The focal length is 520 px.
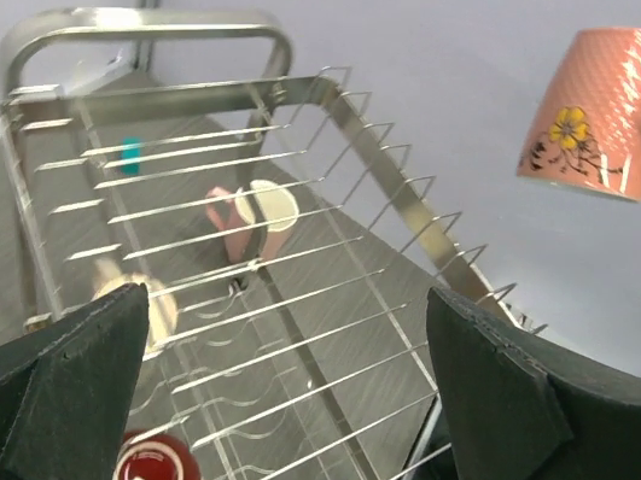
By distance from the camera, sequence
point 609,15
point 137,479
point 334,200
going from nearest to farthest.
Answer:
point 137,479 < point 609,15 < point 334,200

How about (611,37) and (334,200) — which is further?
(334,200)

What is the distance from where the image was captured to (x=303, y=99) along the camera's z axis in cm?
43.3

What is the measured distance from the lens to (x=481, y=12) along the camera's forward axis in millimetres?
634

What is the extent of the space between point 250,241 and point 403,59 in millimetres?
325

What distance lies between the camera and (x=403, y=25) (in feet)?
2.253

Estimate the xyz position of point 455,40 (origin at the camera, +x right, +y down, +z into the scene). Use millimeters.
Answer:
(171, -254, 666)

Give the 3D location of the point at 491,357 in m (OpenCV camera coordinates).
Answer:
(0.033, 0.023, 0.103)

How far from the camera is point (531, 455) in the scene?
0.284 feet

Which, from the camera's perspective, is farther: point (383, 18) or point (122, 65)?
point (122, 65)

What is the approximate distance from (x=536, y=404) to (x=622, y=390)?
13mm

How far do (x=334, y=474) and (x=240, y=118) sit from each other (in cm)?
60.2

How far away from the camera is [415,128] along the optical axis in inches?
30.01

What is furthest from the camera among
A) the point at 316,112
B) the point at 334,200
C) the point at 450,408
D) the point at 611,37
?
the point at 334,200

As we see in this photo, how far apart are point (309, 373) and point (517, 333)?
0.590 m

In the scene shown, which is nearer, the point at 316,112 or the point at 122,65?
the point at 316,112

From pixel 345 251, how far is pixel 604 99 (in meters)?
0.525

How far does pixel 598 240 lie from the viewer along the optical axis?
0.725m

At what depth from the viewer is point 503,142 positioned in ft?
2.333

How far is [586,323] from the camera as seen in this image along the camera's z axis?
2.655 feet

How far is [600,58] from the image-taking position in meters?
0.338

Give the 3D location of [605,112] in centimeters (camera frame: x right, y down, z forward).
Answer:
(17.7, -8.0, 33.1)

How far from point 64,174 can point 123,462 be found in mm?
455
